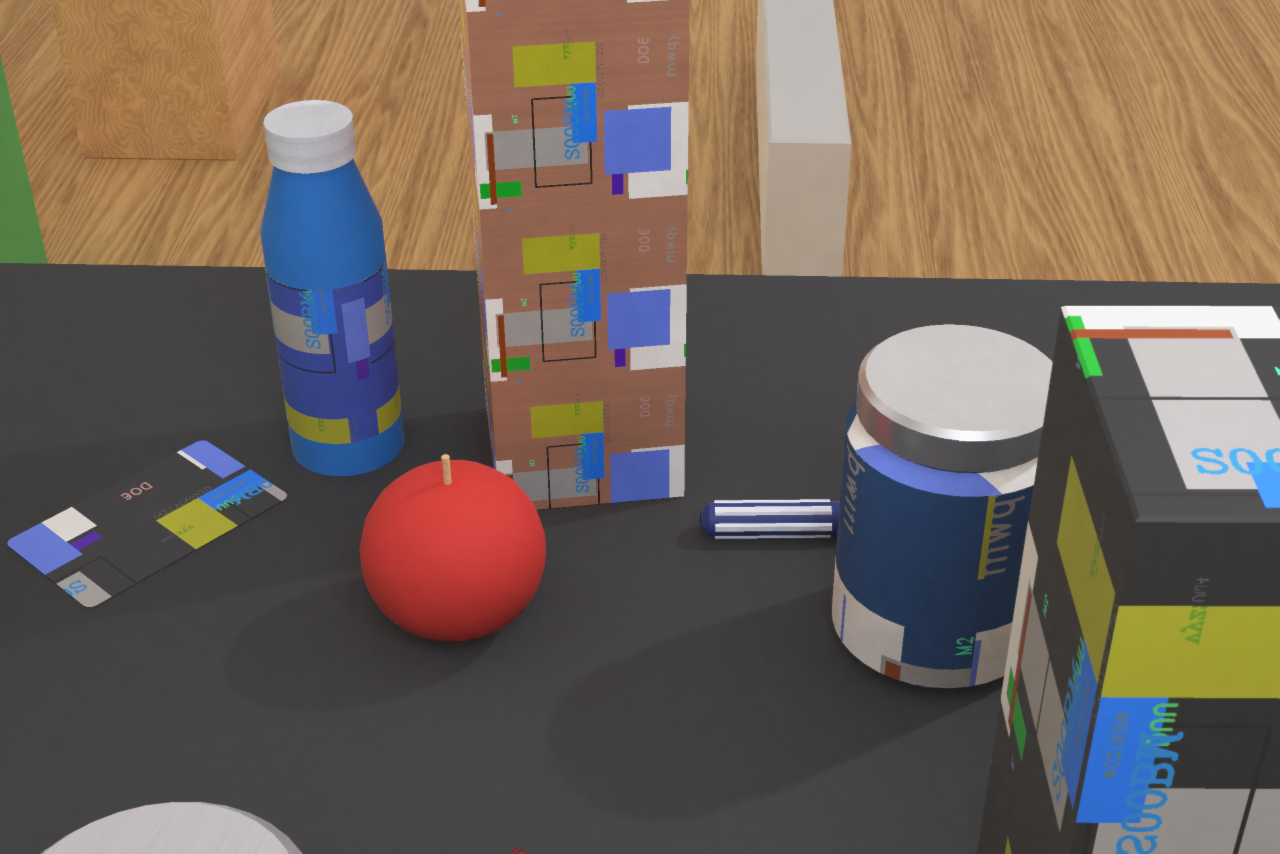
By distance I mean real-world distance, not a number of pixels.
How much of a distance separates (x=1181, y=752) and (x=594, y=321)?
28.9 cm

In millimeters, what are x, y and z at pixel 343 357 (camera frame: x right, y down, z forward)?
(-106, -25, 633)

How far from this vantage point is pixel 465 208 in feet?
8.703

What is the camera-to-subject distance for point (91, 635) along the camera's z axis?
59.1 centimetres

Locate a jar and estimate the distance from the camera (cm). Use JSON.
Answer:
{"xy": [937, 502], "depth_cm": 51.9}

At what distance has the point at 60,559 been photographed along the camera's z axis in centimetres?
62.2

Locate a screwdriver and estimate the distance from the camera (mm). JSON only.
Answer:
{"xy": [770, 519], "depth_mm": 623}

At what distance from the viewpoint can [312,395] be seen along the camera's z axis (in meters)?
0.643

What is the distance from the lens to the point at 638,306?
60.1cm

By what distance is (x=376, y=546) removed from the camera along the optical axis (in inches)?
22.13

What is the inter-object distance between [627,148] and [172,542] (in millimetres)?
218

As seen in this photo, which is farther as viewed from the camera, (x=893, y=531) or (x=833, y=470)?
(x=833, y=470)

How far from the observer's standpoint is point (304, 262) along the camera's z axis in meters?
0.610

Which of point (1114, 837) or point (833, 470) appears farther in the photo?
point (833, 470)

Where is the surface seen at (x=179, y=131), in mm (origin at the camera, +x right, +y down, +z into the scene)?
(-719, -461, 2757)

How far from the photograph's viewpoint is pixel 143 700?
56.5 cm

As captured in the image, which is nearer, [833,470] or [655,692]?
[655,692]

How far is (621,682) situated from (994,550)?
12.8 centimetres

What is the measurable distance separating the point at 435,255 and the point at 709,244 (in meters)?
0.395
